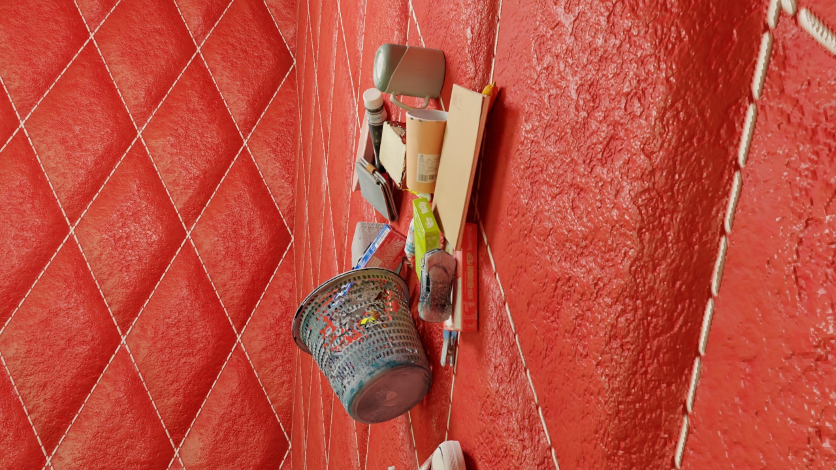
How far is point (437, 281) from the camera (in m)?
0.828
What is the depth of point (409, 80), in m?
0.975
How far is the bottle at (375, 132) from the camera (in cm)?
118.3
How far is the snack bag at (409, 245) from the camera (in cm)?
107.7
